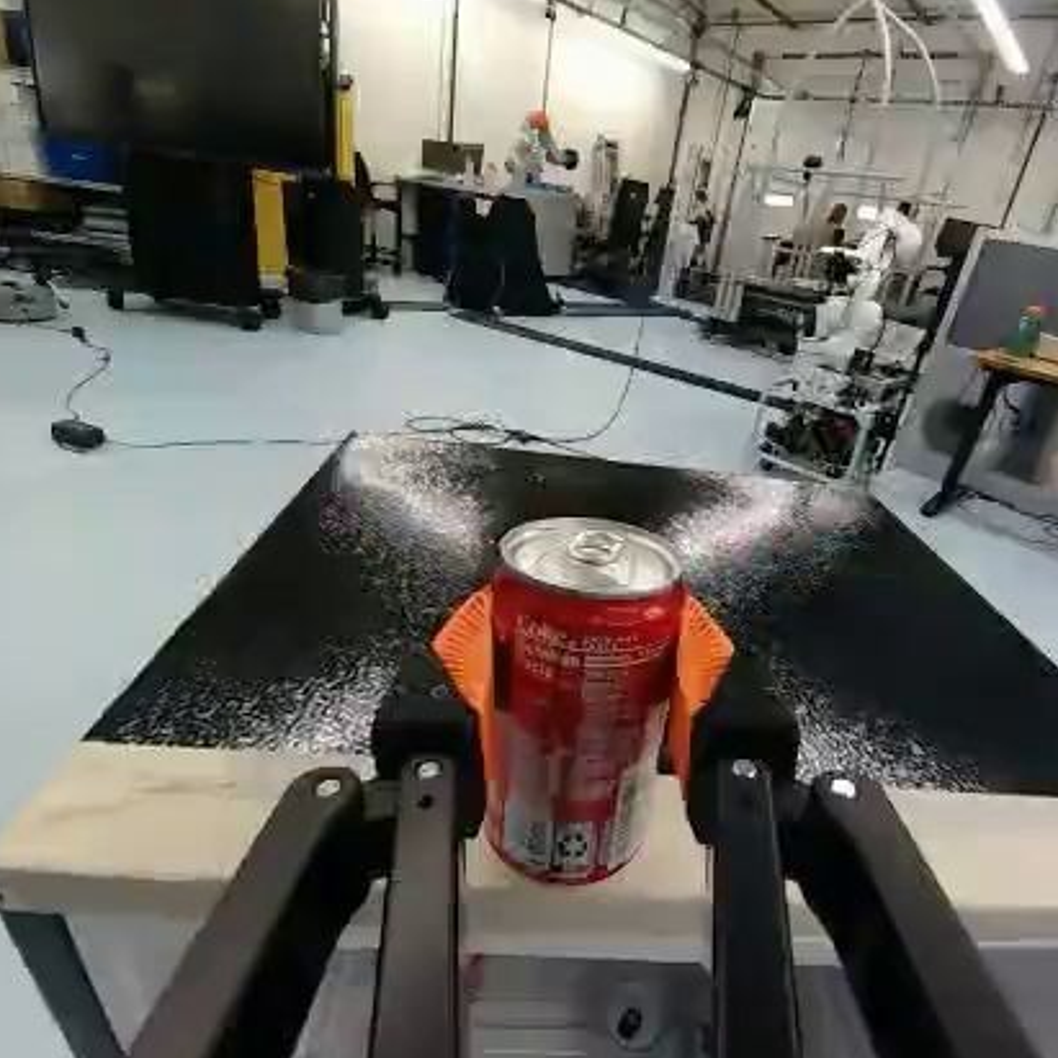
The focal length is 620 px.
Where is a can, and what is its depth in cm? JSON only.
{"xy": [590, 709], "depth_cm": 17.1}
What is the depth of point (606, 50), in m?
7.00
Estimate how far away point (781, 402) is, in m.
3.12
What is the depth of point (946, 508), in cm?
300.1
